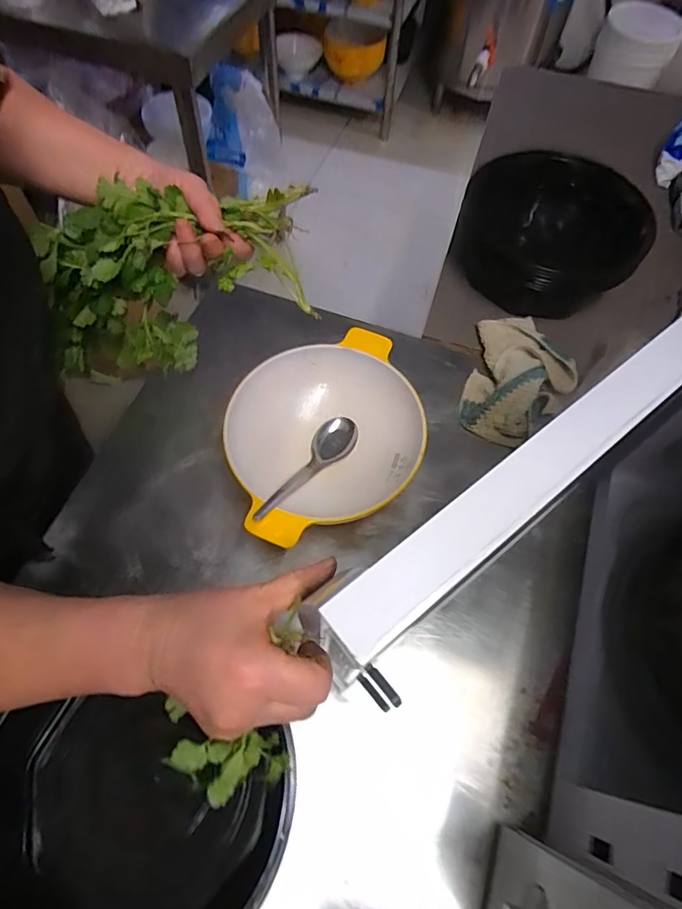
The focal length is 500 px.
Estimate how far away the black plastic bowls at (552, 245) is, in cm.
63.8
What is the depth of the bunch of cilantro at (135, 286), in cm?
46.7
